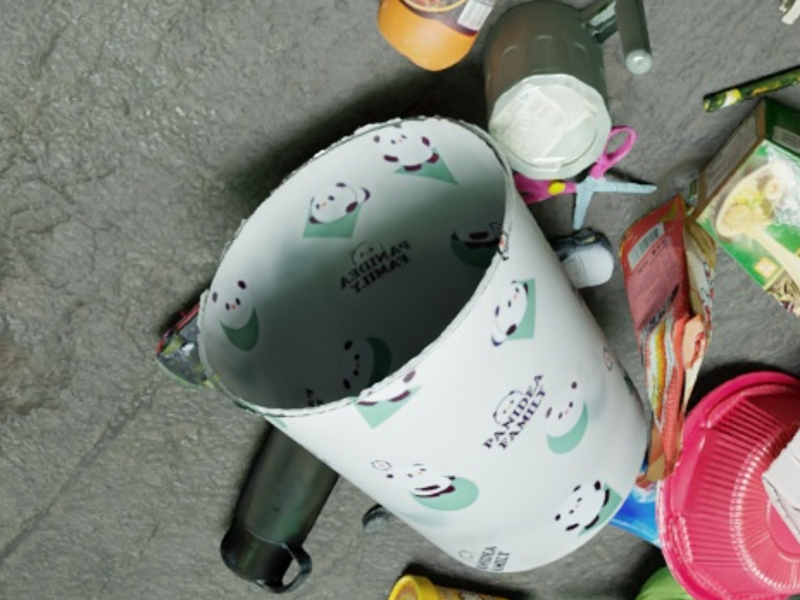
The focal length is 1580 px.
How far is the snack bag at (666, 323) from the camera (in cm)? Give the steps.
Edge pixels: (648, 212), (668, 475)
True size: about 18.2 cm
Size in the image = sqrt((668 - 648)^2 + (475 - 212)^2) = 264 px
Distance = focal length * true size / size in the image = 1580 * 18.2 / 264 = 108.9 cm
